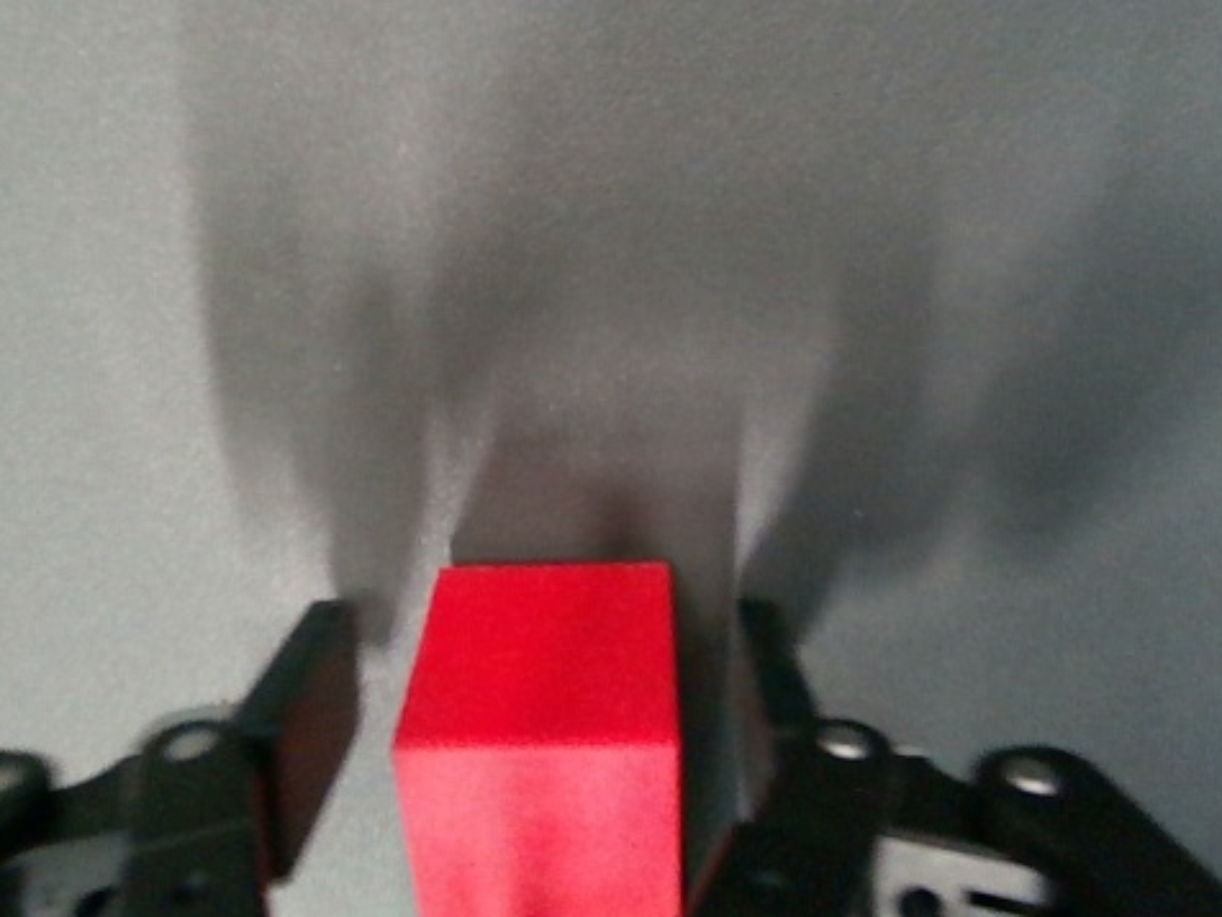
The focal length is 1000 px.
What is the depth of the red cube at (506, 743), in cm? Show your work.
True size ≈ 3.3 cm
Endpoints: (396, 743), (679, 743)
Size in the image = 679 - 396 = 283 px
Distance from the camera = focal length × true size / size in the image = 1000 × 3.3 / 283 = 11.7 cm
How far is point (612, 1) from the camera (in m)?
0.12
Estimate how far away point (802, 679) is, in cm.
13.2
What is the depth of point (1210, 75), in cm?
12.0
